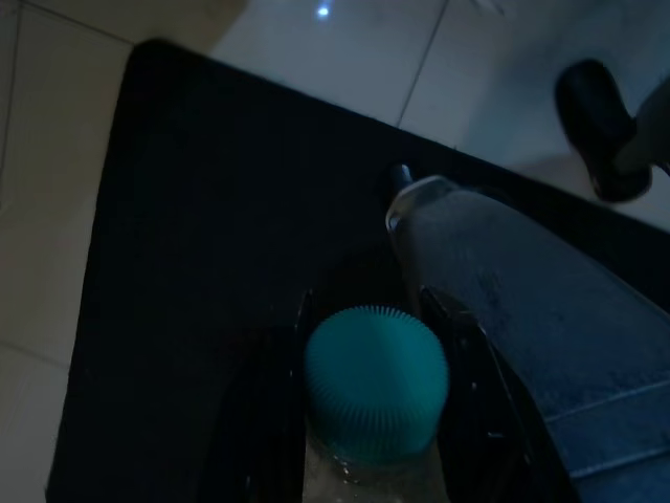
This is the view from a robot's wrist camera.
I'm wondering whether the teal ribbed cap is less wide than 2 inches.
yes
